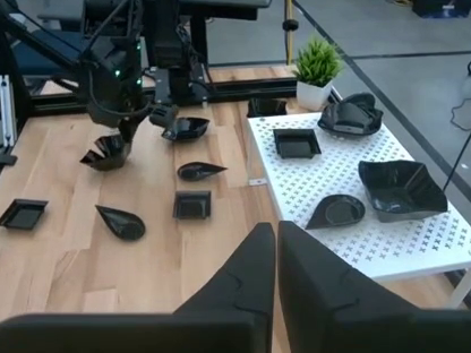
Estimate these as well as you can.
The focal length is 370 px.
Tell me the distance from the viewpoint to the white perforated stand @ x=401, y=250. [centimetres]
40.7 centimetres.
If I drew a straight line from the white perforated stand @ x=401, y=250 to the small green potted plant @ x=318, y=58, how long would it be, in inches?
20.8 inches.
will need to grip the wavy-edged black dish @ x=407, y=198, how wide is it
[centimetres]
8.3 centimetres.
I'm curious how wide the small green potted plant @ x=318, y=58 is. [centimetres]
8.4 centimetres.
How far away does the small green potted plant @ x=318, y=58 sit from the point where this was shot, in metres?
0.809 metres.
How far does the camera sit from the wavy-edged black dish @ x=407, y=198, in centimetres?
43.2 centimetres.
